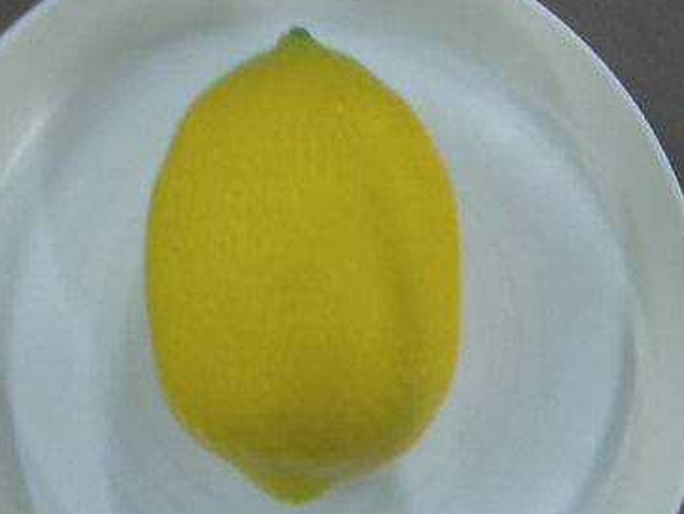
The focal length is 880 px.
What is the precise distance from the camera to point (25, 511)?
0.202m

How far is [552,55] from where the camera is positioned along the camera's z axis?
0.208 meters

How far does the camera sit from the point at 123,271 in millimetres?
210

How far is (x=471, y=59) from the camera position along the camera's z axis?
21.4cm

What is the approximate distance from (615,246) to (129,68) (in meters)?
0.122

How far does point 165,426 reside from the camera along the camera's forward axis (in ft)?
0.674

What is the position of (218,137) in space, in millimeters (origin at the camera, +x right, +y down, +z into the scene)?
(-23, -22, 166)

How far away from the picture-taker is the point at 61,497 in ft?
0.667

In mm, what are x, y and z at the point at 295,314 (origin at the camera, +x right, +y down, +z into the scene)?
(-8, 10, 157)

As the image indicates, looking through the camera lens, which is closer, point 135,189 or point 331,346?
point 331,346

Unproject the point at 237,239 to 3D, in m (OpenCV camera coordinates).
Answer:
(-0.018, -0.003, 0.158)

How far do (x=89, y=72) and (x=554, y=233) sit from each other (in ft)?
0.375

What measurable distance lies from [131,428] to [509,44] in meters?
0.126

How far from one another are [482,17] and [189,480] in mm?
128

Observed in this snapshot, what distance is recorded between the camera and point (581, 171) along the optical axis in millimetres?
212

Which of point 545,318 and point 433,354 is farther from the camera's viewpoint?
point 545,318

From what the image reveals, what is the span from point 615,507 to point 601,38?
11.7cm

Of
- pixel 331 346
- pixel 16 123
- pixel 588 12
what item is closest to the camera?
pixel 331 346

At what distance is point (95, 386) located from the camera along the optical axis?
0.678 feet

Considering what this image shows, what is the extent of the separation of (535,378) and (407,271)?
0.064 m

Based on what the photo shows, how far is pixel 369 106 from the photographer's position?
16.9cm

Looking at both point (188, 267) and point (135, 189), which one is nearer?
point (188, 267)

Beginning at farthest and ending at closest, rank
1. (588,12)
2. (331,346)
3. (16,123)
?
(588,12) > (16,123) > (331,346)
